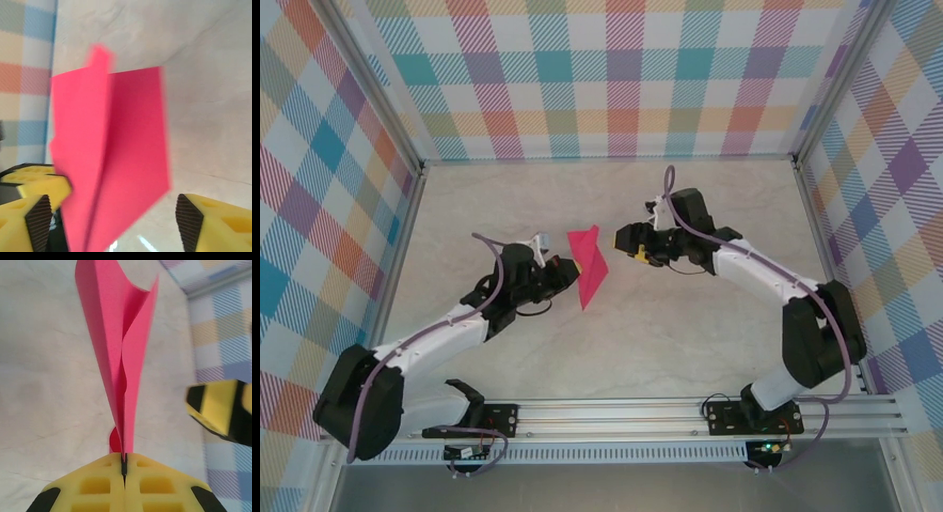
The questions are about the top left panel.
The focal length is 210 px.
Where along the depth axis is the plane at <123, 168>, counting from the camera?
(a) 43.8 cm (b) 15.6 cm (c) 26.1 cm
b
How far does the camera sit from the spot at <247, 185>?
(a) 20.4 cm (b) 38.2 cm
a
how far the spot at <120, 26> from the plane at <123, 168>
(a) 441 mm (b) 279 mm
b
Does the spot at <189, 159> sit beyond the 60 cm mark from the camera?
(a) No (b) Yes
a
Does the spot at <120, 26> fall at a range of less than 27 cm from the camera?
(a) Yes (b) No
b
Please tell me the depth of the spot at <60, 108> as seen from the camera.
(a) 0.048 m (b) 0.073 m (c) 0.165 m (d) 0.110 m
c
